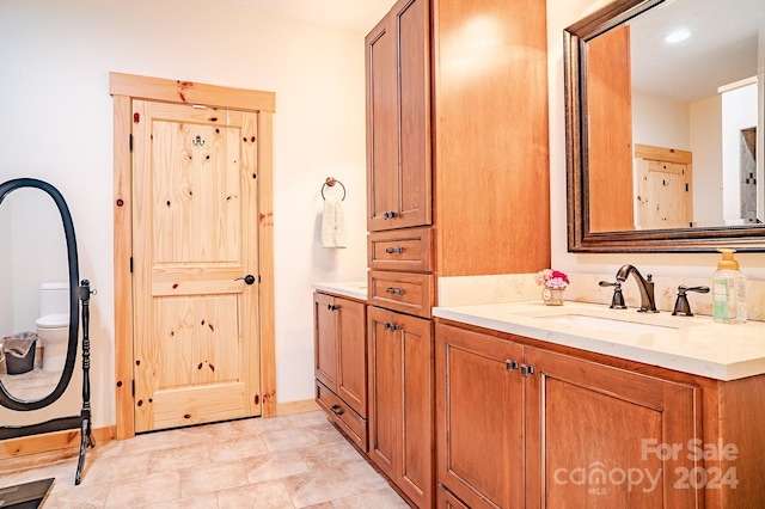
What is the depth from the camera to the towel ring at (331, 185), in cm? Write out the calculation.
Opposite edges: (320, 189), (346, 189)
True size across the line of sight ≈ 19.4 cm
Size in pixels = 346 - 320 = 26 px
Focal length ≈ 440 px
Distance = focal length * true size / size in pixels = 440 * 19.4 / 26 = 328.3 cm
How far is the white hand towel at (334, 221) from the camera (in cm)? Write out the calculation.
Opposite edges: (333, 200), (333, 248)
True size across the line of sight ≈ 35.0 cm
Size in pixels = 248 - 200 = 48 px
Distance = focal length * true size / size in pixels = 440 * 35.0 / 48 = 320.8 cm
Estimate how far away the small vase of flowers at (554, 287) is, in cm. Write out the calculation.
Opposite edges: (552, 269), (552, 305)
True size across the line of sight ≈ 14.4 cm
Size in pixels = 305 - 269 = 36 px
Distance = focal length * true size / size in pixels = 440 * 14.4 / 36 = 176.0 cm
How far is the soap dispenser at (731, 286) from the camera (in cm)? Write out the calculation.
Opposite edges: (727, 248), (729, 323)
True size across the line of sight ≈ 21.0 cm
Size in pixels = sqrt((729 - 727)^2 + (323 - 248)^2) = 75 px
Distance = focal length * true size / size in pixels = 440 * 21.0 / 75 = 123.2 cm
